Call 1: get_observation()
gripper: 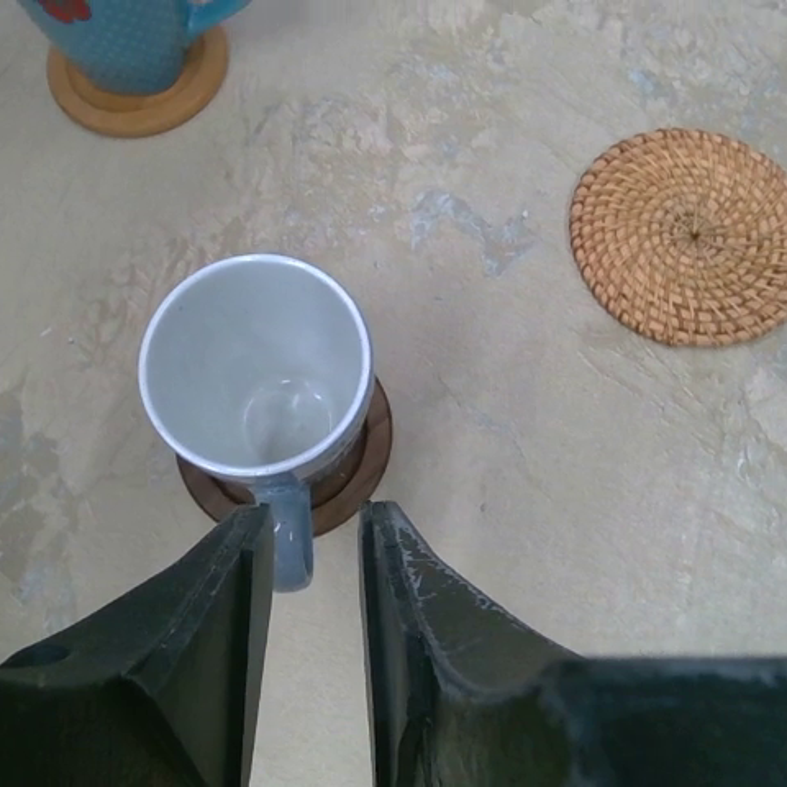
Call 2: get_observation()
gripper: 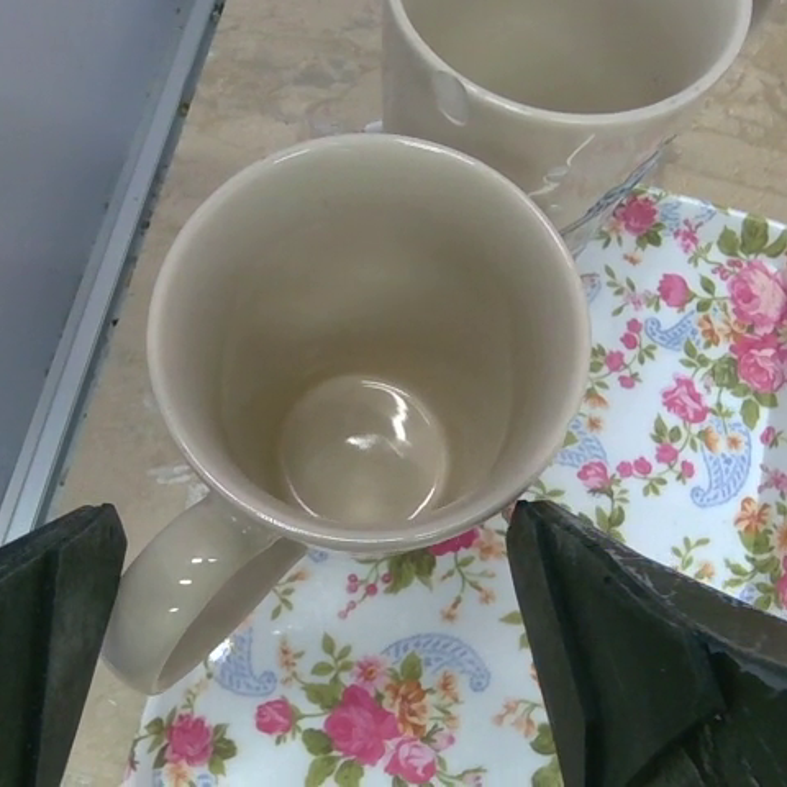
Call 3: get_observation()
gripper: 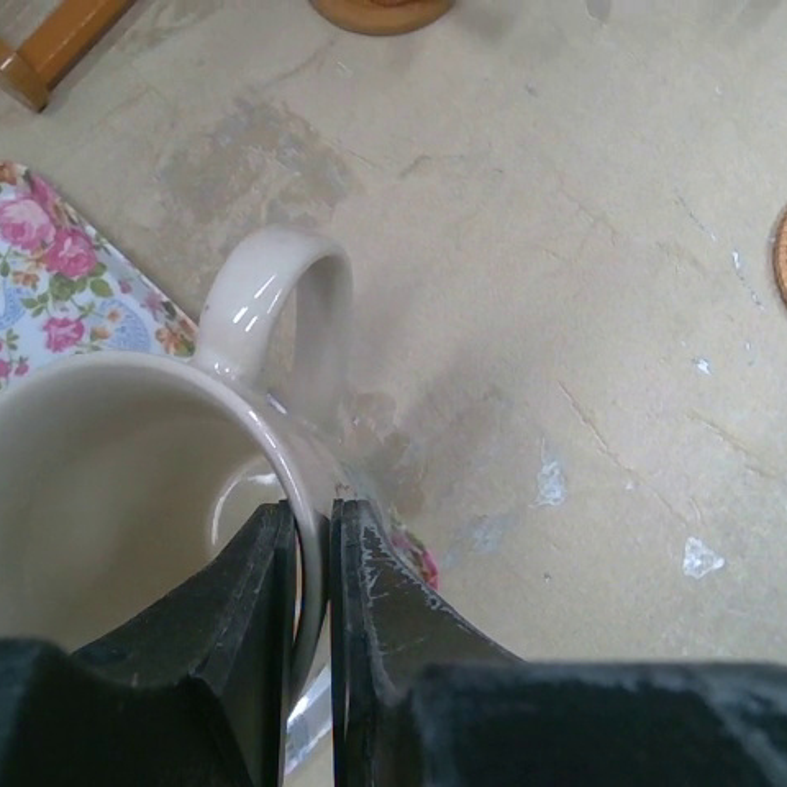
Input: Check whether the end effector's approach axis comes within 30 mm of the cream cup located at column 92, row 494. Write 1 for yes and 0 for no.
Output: 0
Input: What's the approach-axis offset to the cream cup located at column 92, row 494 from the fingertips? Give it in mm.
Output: 23
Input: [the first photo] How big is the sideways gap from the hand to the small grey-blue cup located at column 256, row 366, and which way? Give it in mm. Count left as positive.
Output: 29
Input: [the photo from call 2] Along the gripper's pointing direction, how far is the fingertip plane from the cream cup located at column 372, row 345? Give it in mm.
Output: 95
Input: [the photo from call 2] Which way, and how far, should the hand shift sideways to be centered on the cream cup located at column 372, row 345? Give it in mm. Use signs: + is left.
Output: -14
